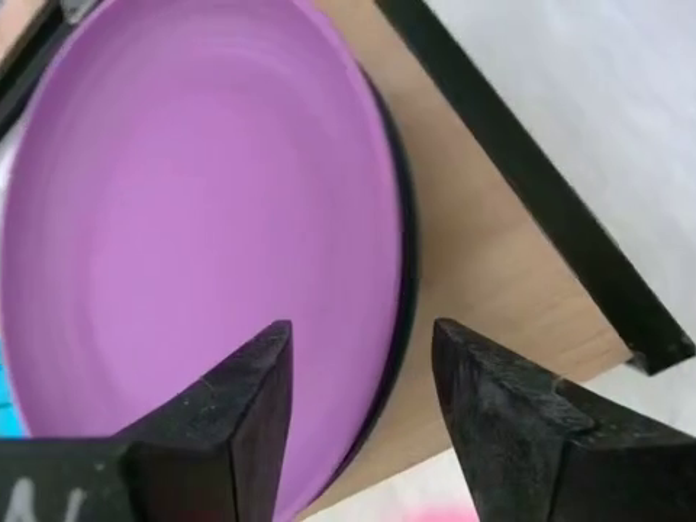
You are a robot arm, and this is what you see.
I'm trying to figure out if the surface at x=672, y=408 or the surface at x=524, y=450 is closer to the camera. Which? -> The surface at x=524, y=450
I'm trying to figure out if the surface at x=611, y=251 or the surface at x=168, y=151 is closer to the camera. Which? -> The surface at x=611, y=251
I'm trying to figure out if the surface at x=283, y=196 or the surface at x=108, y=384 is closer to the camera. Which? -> The surface at x=283, y=196
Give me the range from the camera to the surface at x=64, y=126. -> 20.7 cm
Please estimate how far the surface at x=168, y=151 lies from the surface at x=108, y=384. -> 10.5 cm
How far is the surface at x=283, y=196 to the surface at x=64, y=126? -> 12.1 cm
